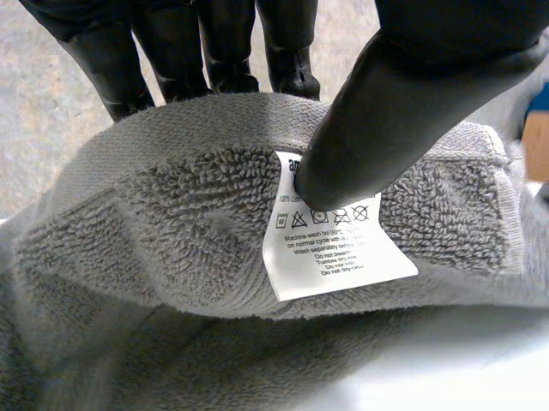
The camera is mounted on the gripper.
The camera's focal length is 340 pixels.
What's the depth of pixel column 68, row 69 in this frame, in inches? Estimated at 19.7 in.
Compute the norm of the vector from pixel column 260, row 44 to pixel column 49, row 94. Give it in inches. They're about 14.7 in apart.
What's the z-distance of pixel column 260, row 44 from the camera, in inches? Maybe 25.4 in.
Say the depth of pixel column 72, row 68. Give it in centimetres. It's 50.5 cm away.
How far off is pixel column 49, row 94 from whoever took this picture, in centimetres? 49.8 cm from the camera.
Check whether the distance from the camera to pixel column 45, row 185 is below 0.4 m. No.
